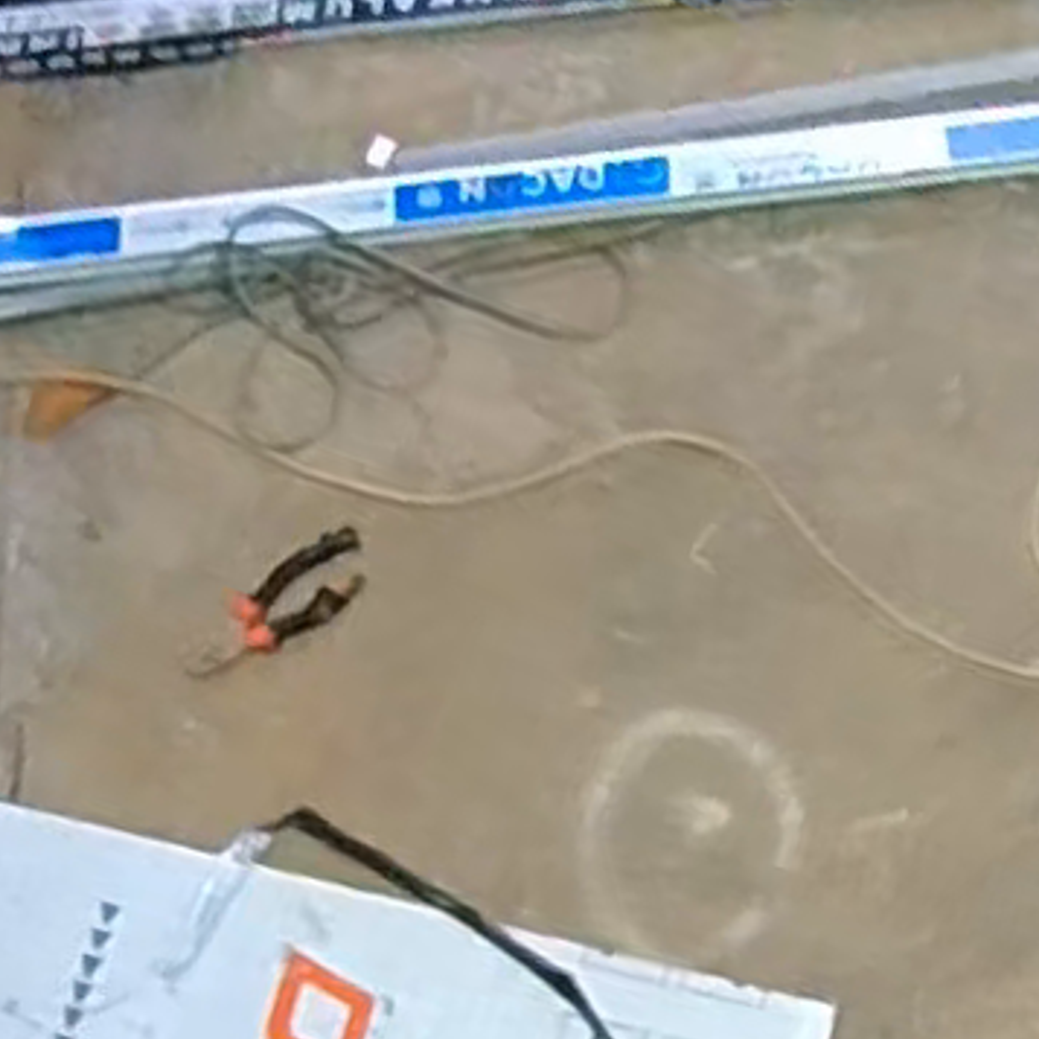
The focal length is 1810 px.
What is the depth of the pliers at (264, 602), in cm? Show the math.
Edges: (194, 675), (362, 571)
True size across the view ~ 17.1 cm
Size in the image = sqrt((362 - 194)**2 + (675 - 571)**2) = 198 px
Depth = focal length * true size / size in the image = 1810 * 17.1 / 198 = 156.3 cm
